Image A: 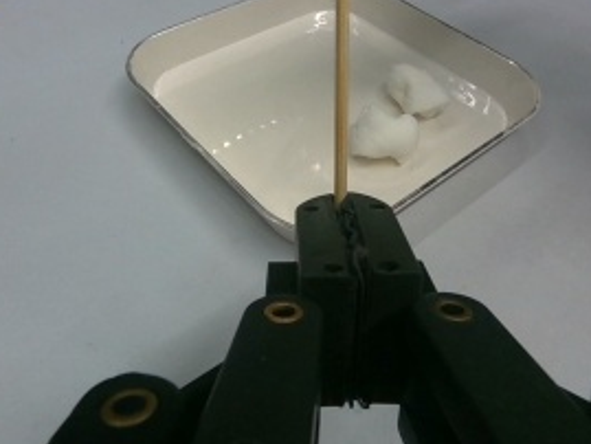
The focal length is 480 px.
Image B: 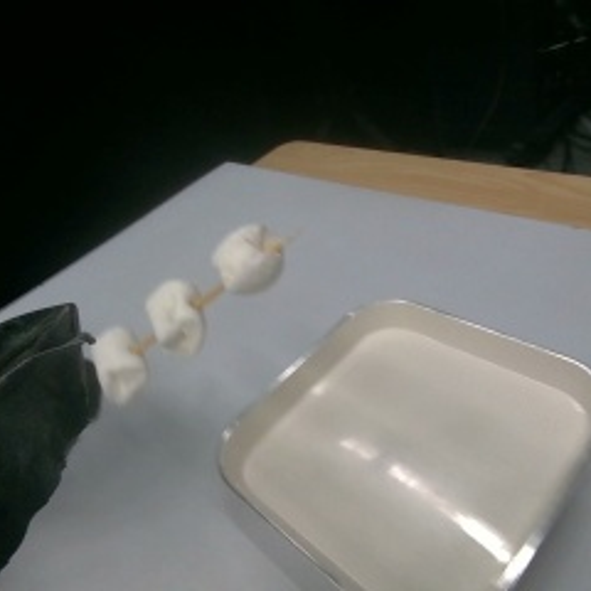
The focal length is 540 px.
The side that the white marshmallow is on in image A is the right.
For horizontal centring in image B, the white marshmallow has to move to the right.
